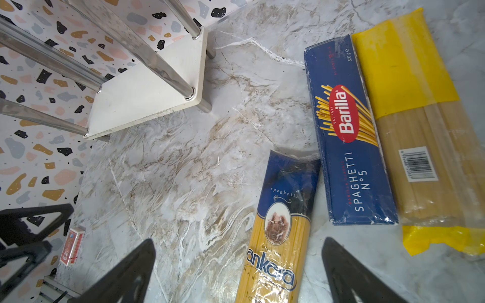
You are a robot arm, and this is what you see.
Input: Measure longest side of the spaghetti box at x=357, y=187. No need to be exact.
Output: 264 millimeters
